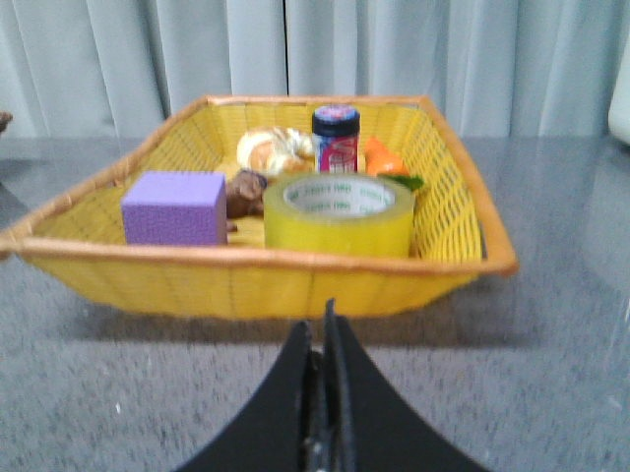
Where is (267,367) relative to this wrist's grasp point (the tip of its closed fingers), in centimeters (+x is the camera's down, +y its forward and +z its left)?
(4.9, 15.9, 2.8)

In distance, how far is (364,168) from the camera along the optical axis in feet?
1.79

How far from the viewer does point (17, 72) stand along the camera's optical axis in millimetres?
760

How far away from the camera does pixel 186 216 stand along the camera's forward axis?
330 mm

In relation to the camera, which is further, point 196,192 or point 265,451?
point 196,192

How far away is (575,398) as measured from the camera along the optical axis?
24.5 centimetres

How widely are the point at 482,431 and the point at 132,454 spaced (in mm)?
161

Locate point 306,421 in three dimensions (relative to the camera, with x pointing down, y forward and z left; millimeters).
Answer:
(31, 77, 1)

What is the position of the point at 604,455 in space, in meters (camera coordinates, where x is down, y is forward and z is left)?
(0.102, 0.214, -0.129)

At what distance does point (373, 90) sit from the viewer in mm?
735

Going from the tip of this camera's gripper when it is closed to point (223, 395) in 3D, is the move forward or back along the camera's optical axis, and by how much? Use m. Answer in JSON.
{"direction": "forward", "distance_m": 0.138}

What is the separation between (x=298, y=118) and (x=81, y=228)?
325 mm

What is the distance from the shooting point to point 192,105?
575 mm

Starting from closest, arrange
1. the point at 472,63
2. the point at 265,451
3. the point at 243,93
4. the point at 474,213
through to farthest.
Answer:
1. the point at 265,451
2. the point at 474,213
3. the point at 472,63
4. the point at 243,93

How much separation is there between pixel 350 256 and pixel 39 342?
0.654ft

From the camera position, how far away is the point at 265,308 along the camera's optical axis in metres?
0.30

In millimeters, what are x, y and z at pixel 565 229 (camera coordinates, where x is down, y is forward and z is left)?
(4, 433, -225)

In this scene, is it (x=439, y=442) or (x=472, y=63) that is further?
(x=472, y=63)

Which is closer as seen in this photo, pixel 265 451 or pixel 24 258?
pixel 265 451

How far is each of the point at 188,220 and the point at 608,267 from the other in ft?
1.02

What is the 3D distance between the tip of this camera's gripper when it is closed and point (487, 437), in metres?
0.15

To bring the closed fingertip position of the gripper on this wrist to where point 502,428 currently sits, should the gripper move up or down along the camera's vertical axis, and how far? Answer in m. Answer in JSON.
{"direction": "down", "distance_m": 0.064}

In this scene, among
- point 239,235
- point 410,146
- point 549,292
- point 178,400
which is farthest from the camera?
point 410,146

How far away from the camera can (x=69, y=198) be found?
1.145 feet

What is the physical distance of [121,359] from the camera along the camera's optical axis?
28.3cm

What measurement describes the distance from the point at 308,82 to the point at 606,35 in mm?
418

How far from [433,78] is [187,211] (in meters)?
0.53
